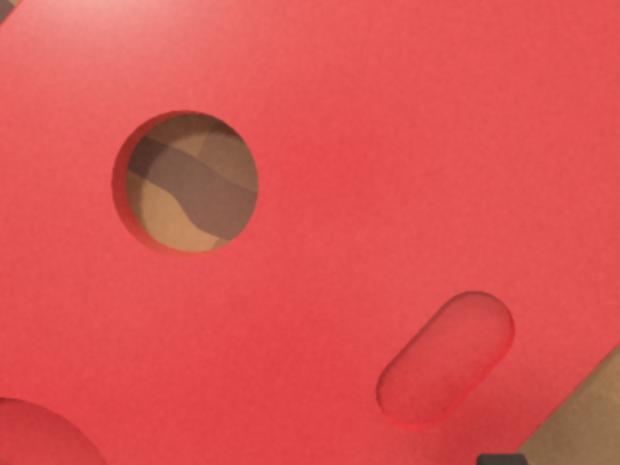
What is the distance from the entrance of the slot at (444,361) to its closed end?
About 4 mm
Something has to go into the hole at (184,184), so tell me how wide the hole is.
About 26 mm
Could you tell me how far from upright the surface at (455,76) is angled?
About 90°
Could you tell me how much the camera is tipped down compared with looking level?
About 85°
